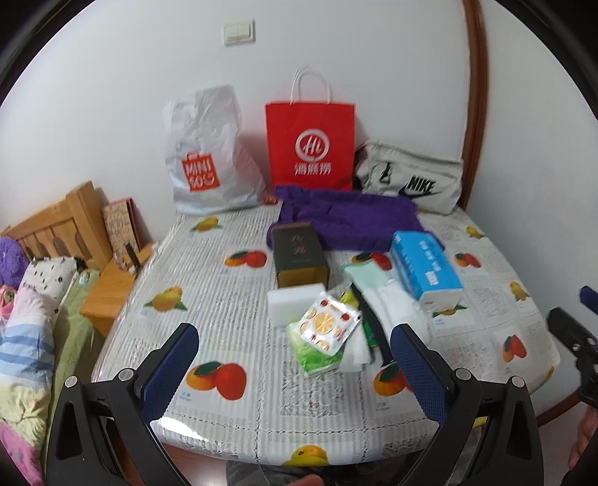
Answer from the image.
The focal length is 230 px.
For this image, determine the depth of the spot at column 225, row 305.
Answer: Roughly 36.1 centimeters.
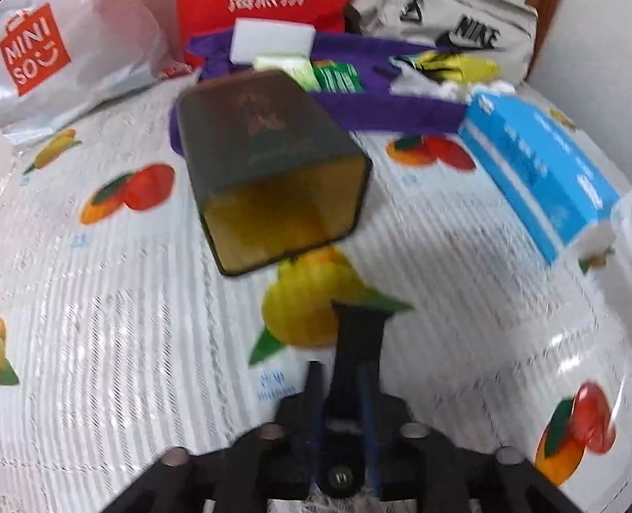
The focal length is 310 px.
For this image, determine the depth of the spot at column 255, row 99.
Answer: Roughly 15.7 centimeters.
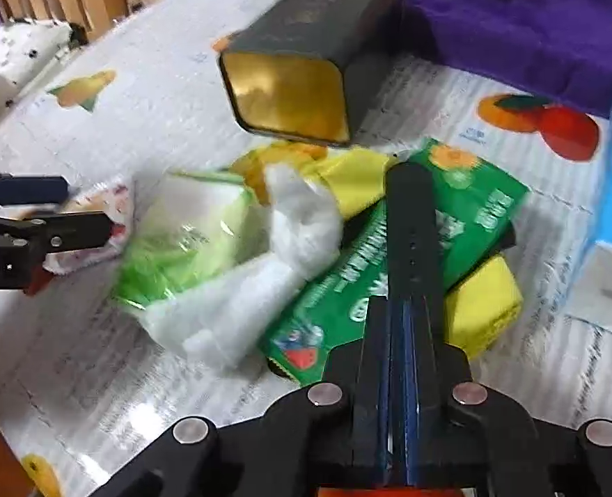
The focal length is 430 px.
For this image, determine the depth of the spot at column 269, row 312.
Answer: Roughly 16.1 centimeters.
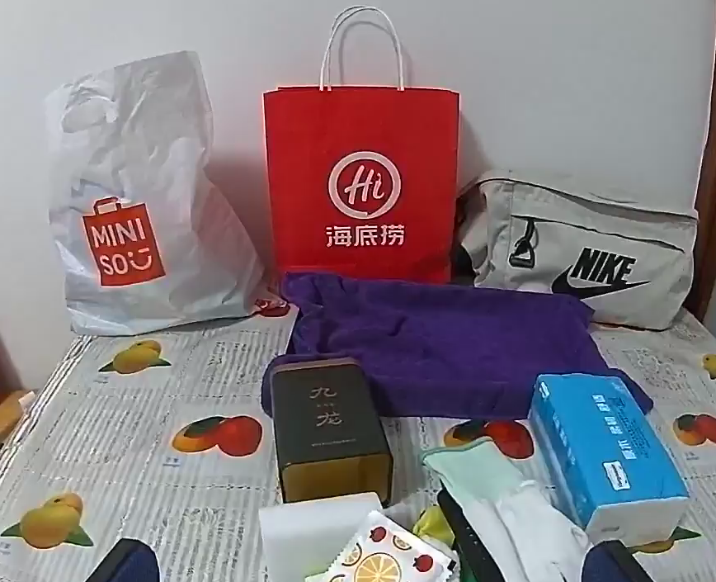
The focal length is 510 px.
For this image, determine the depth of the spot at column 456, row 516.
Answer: Roughly 31.1 centimeters.
